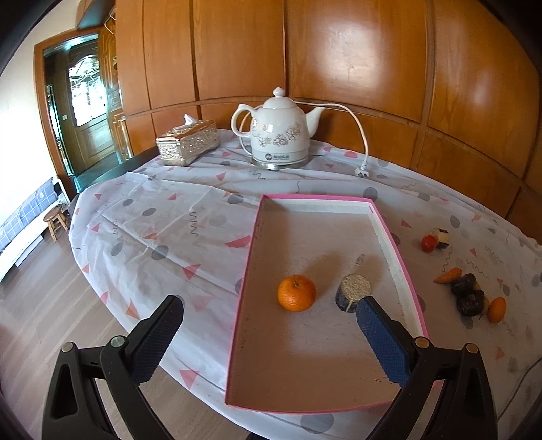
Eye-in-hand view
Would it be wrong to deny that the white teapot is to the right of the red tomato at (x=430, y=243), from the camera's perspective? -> no
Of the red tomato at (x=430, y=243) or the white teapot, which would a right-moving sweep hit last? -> the red tomato
